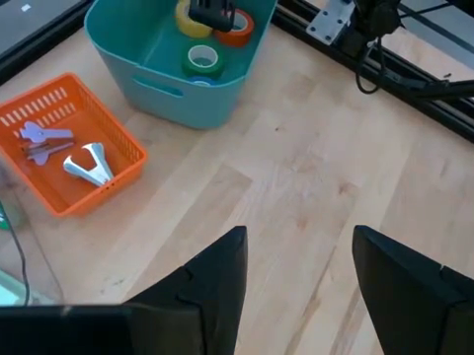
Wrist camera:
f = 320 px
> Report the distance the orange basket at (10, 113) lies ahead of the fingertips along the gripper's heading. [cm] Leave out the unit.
26.8
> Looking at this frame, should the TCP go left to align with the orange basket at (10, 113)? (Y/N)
Y
